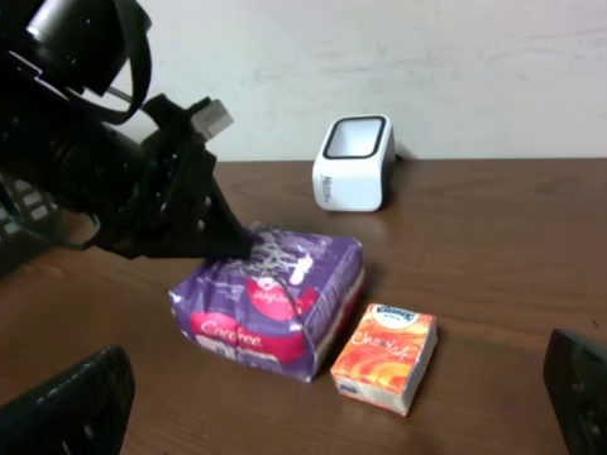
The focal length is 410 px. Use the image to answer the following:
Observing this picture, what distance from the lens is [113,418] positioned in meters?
0.091

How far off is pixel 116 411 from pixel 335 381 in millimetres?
208

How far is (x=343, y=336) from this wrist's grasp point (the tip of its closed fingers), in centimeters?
24.8

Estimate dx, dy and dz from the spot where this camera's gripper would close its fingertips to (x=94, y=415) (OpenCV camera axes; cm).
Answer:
(-4.8, 0.3, -1.0)

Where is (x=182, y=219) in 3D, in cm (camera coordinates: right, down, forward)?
(-7.9, -0.5, 27.7)

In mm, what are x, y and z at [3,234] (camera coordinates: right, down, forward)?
(-382, 9, 543)

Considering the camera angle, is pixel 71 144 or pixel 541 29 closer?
pixel 71 144

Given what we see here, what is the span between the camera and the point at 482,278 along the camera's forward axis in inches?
14.08

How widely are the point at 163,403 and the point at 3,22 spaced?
0.262m

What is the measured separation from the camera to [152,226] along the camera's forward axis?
26.9 cm

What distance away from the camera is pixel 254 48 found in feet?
2.082

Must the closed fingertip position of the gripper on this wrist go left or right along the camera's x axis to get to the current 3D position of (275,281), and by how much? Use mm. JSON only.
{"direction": "left", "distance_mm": 27}

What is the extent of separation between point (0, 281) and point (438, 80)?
0.626 metres

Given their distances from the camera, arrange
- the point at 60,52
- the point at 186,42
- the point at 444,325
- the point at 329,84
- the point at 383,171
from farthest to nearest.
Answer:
1. the point at 186,42
2. the point at 329,84
3. the point at 383,171
4. the point at 444,325
5. the point at 60,52

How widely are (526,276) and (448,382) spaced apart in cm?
13.6

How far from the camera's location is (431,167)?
57.6 cm

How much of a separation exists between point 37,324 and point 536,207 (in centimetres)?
54.9

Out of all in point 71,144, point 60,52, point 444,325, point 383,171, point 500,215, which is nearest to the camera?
point 60,52

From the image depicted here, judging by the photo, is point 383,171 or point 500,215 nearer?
point 500,215

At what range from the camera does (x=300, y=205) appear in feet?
1.824

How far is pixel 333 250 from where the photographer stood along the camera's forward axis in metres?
0.344

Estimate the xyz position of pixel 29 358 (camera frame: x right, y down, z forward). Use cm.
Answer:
(-25.5, 12.2, 39.7)

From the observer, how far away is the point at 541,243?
0.383m

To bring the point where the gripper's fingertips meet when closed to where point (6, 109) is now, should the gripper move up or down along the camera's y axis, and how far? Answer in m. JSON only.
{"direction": "up", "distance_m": 0.097}

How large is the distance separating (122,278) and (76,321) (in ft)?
0.225

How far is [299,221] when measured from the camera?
1.699ft

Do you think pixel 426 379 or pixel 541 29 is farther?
pixel 541 29
